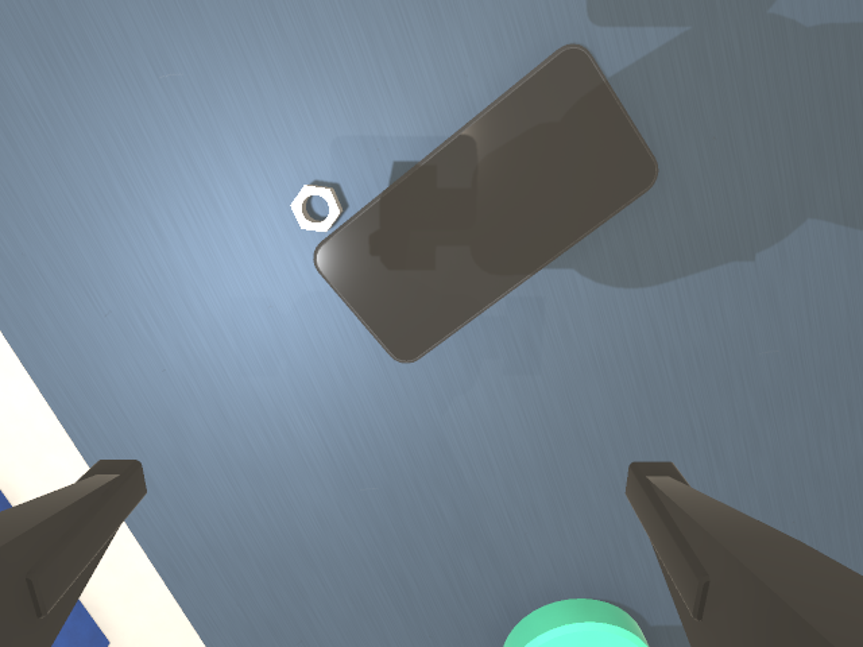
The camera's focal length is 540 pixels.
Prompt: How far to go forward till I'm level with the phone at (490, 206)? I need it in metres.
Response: Around 0.151 metres.

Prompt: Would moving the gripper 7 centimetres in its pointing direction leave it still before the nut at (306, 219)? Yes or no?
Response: Yes.

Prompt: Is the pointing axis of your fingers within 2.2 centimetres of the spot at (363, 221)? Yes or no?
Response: No.

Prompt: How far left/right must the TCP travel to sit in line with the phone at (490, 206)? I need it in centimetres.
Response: Right: 3.6 centimetres.

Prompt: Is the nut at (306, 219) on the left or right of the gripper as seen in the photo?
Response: Left.

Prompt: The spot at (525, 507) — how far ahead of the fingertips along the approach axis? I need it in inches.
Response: Around 6.1 inches.

